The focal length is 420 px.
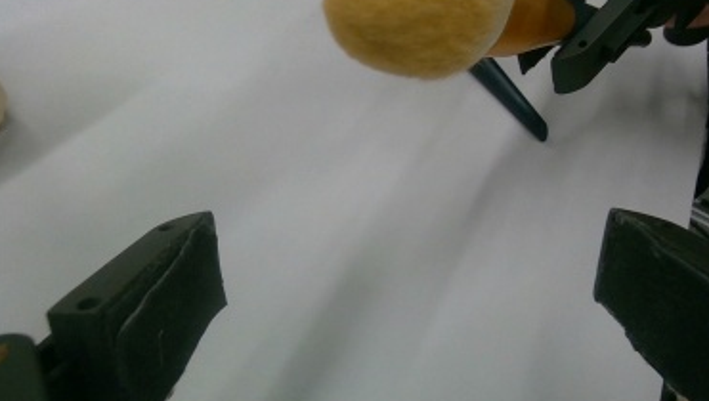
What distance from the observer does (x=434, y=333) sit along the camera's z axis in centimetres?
17.6

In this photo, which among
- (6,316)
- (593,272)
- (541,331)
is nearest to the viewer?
(6,316)

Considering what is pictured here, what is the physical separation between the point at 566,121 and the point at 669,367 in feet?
0.753

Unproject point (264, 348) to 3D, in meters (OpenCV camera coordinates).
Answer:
(-0.035, 0.058, 0.162)

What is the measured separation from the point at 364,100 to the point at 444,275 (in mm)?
118

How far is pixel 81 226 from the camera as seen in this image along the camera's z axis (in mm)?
181

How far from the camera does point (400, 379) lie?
16.3 centimetres

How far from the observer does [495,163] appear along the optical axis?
0.236m

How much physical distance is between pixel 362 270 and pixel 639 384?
0.130 metres

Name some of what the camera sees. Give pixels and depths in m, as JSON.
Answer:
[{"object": "handle", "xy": [511, 100], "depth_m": 0.259}]

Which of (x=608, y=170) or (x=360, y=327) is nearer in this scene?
(x=360, y=327)

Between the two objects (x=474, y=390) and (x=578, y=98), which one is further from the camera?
(x=578, y=98)

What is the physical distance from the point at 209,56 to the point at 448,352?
0.697 ft

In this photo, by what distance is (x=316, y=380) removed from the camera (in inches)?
6.24

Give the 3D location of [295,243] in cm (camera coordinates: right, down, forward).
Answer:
(-2.7, 2.0, 19.0)

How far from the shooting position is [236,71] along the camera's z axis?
24.8cm

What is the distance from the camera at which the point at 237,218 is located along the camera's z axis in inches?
7.59

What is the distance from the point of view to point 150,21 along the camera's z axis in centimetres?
26.3
